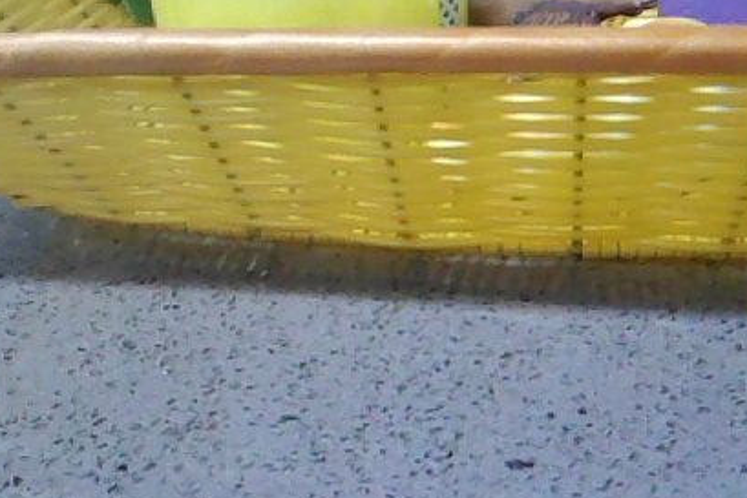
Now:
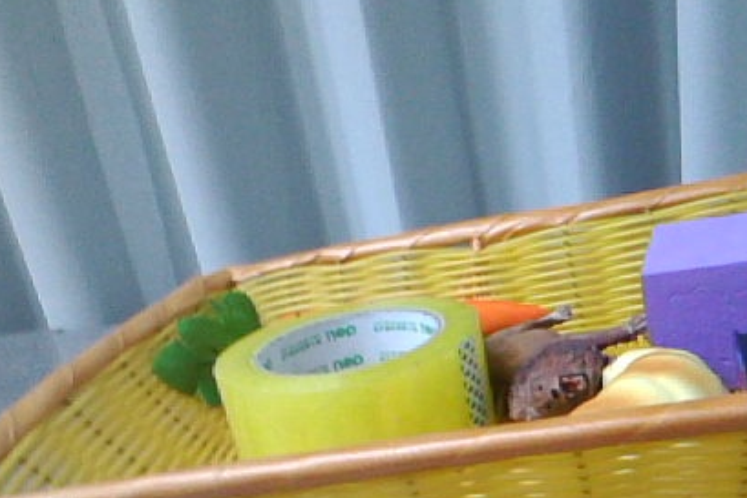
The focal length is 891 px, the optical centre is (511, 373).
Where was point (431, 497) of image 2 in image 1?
[397, 117]
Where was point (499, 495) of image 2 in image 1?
[477, 128]
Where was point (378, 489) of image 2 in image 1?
[337, 94]
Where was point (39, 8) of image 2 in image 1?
out of view
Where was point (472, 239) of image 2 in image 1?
out of view
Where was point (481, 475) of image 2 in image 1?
[459, 97]
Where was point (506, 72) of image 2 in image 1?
out of view
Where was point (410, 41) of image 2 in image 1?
out of view
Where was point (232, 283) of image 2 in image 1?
out of view
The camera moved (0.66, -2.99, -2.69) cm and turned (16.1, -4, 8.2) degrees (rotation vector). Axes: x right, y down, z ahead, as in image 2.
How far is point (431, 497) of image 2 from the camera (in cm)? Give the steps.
In image 1: (397, 117)
Lens distortion: small
Corrected for the turn = (397, 117) rotated by (-16.1, 4, -8.2) degrees = (447, 388)
Shift in y = 388 − 497 = -109 px
Pixels from centre = 388 − 373 = 15 px
Depth = (focal length × move down − pixels from centre × move ahead) / shift = (891 × (-2.99) − 15 × (-2.69)) / (-109) = (-2664.09 − (-40.35)) / (-109) = -2623.74 / (-109) = 24.1 cm
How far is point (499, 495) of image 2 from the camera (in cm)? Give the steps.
In image 1: (477, 128)
Lens distortion: small
Corrected for the turn = (477, 128) rotated by (-16.1, 4, -8.2) degrees = (524, 386)
Shift in y = 386 − 495 = -109 px
Pixels from centre = 386 − 373 = 13 px
Depth = (focal length × move down − pixels from centre × move ahead) / shift = (891 × (-2.99) − 13 × (-2.69)) / (-109) = (-2664.09 − (-34.97)) / (-109) = -2629.12 / (-109) = 24.1 cm
